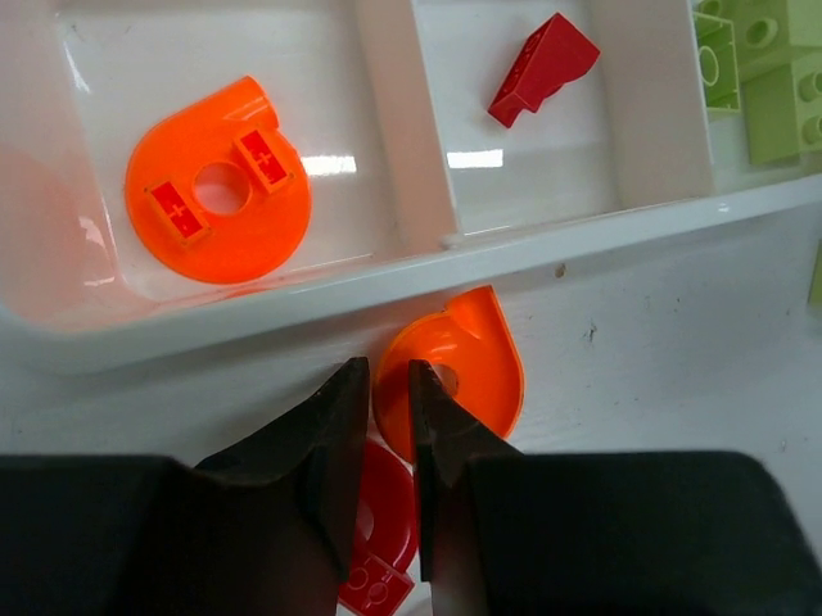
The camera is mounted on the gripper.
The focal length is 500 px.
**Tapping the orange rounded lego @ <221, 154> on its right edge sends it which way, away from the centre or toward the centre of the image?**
Away from the centre.

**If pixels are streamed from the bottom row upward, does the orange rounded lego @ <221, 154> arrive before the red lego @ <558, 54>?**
Yes.

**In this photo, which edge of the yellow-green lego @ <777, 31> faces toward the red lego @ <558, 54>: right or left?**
Left.

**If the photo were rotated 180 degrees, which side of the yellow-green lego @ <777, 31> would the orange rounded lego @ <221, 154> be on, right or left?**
Right.

